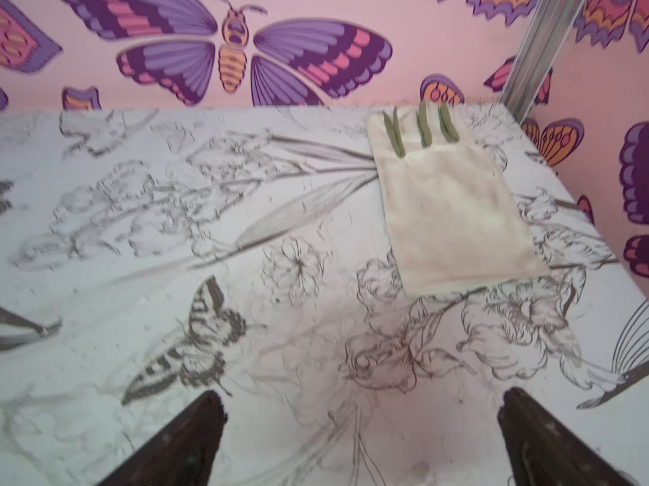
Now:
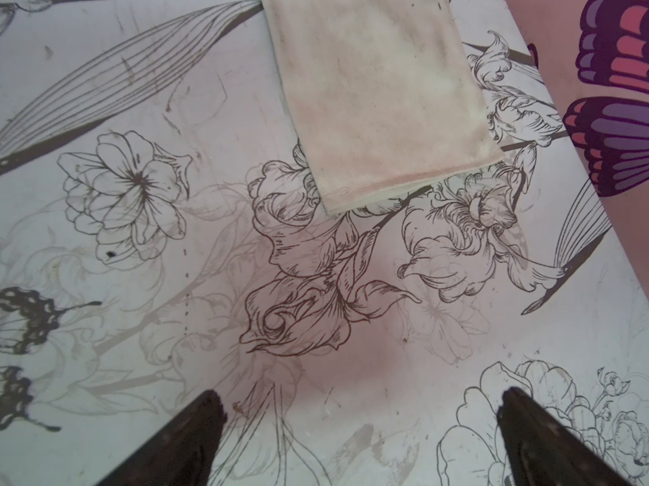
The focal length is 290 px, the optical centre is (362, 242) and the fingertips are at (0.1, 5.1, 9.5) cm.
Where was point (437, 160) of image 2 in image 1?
[490, 268]
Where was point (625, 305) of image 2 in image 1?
out of view
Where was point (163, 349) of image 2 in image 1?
[293, 362]
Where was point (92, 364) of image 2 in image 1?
[256, 361]
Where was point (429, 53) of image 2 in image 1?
[485, 201]
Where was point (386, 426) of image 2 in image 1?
[440, 469]
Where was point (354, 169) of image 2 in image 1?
[427, 269]
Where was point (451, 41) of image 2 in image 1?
[502, 193]
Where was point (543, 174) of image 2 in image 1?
[593, 291]
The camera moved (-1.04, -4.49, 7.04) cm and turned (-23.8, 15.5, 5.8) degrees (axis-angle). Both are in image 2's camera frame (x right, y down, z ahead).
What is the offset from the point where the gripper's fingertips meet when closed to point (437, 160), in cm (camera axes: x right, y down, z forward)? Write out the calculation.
Same point in image 1: (490, 268)
Lens distortion: small
Without the rotation = (490, 268) rotated by (23.8, -15.5, -5.8) degrees = (404, 137)
Parallax in x = 404 - 437 = -33 px
Pixels from centre = 404 - 362 = 42 px
Depth = (focal length × move right - pixels from centre × move ahead) / parallax = (290 × (-1.04) - 42 × 7.04) / (-33) = (-301.6 - 295.68) / (-33) = -597.28 / (-33) = 18.1 cm
Right of the camera ≈ 4.7 cm
Down from the camera ≈ -4.8 cm
From the fingertips = (right, down, depth) - fingertips = (4.7, -4.8, 18.1) - (0.1, 5.1, 9.5) = (4.6, -9.9, 8.6) cm
Would the fingertips close on that exact spot? no
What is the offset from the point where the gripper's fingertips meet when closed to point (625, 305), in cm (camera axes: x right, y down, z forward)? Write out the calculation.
Same point in image 1: out of view, so can't triangulate
Depth by eye ≈ 20.7 cm
Right of the camera ≈ 18.8 cm
Down from the camera ≈ 4.2 cm
From the fingertips = (right, down, depth) - fingertips = (18.8, 4.2, 20.7) - (0.1, 5.1, 9.5) = (18.7, -0.9, 11.2) cm
Would the fingertips close on that exact spot? no
